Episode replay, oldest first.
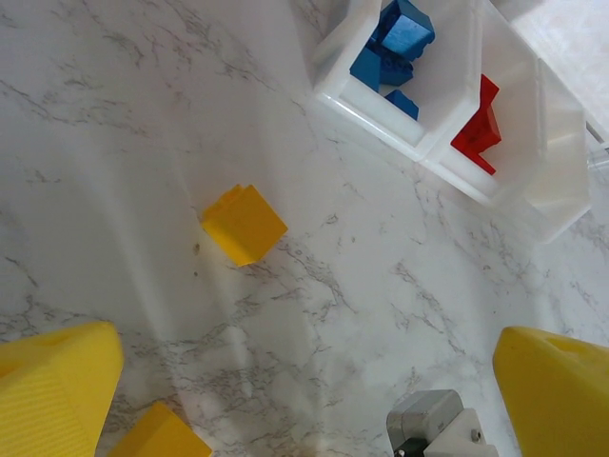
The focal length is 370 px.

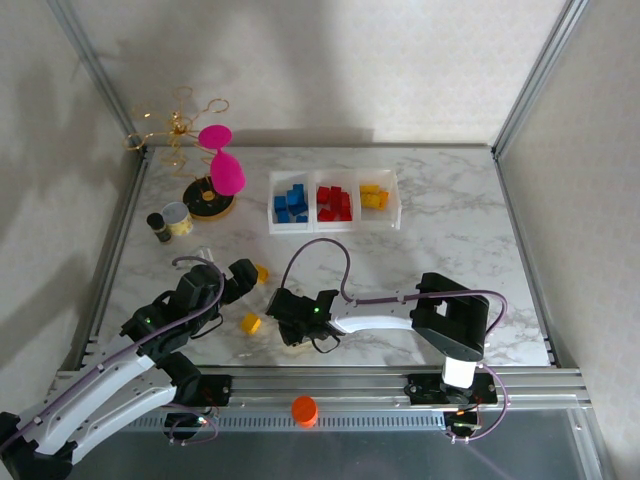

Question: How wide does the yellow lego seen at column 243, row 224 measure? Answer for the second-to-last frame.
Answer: 4.2 cm

